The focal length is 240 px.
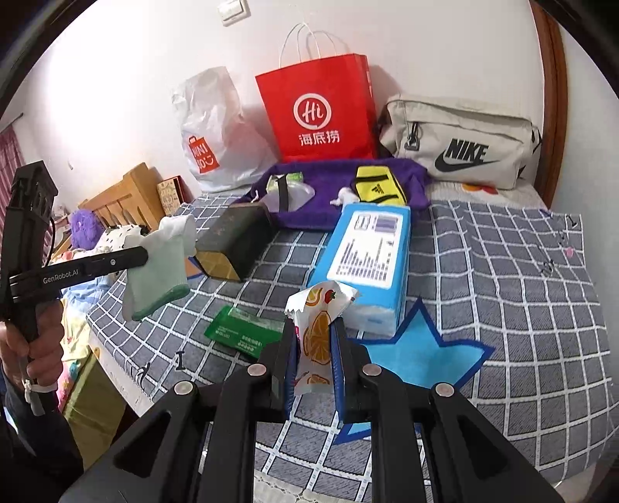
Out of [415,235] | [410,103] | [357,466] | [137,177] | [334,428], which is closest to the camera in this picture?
[357,466]

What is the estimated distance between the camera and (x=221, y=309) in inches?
12.06

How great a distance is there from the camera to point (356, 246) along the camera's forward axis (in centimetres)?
25.5

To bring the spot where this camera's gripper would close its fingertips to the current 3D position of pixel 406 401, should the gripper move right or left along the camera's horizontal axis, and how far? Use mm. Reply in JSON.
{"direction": "right", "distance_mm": 26}

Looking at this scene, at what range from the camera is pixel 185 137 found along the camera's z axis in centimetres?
47.5

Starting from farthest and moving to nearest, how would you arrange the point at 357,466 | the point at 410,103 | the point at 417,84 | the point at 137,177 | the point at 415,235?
the point at 137,177 → the point at 417,84 → the point at 410,103 → the point at 415,235 → the point at 357,466

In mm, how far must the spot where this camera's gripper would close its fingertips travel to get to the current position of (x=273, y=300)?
181

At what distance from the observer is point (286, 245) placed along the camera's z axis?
37.3 cm

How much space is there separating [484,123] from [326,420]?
552mm

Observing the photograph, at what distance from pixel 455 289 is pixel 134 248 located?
1.132ft

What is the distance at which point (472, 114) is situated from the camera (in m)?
0.325

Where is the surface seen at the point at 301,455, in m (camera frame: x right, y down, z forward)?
(-0.012, 0.171, 0.161)

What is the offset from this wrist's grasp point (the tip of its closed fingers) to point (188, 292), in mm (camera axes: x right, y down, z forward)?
(-102, -13, 41)

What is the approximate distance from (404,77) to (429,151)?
21.7cm

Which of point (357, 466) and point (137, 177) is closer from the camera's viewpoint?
point (357, 466)

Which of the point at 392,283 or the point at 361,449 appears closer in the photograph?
the point at 361,449

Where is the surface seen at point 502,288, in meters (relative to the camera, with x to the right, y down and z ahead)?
(0.231, 0.030, 0.225)

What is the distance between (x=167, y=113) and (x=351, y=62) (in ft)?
2.299

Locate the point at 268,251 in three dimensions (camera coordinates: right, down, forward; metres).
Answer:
(-0.073, -0.019, 0.373)

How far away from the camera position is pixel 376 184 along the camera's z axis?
37.1 cm

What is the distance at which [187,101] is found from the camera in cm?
39.4

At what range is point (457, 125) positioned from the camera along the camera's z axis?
0.345 meters

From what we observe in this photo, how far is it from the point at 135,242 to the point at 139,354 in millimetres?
194

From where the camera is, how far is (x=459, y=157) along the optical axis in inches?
14.69

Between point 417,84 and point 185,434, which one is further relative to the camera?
point 417,84

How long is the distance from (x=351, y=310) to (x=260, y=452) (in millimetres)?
167

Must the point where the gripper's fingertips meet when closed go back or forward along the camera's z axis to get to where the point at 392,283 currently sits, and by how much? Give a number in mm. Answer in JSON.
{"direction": "forward", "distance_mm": 83}
